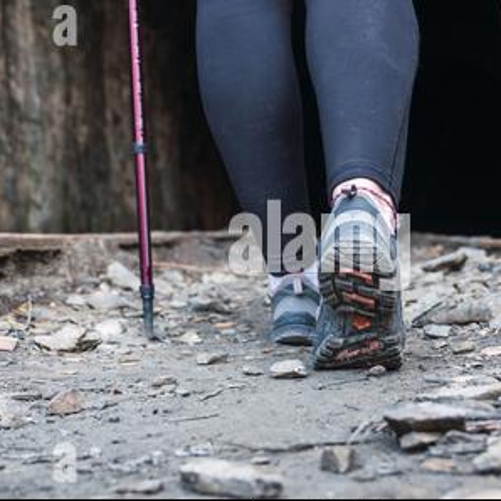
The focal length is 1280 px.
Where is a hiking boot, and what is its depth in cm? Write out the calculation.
Location: (358, 290)
Opposite edges: (355, 189), (360, 367)
Size in pixels = sqrt((360 - 355)^2 + (367 - 189)^2) = 178 px
Physical size ≈ 19.5 cm
Distance from the camera = focal length * physical size / size in pixels = 1280 * 19.5 / 178 = 140.2 cm
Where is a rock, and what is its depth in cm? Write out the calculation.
Location: (229, 479)
Opposite edges: (180, 473), (281, 488)
Size in pixels = sqrt((281 - 180)^2 + (488 - 473)^2) = 102 px
Physical size ≈ 8.7 cm
Distance from the camera = focal length * physical size / size in pixels = 1280 * 8.7 / 102 = 109.2 cm
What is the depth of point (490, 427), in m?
1.193
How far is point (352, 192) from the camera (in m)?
1.401
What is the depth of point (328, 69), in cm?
144.9
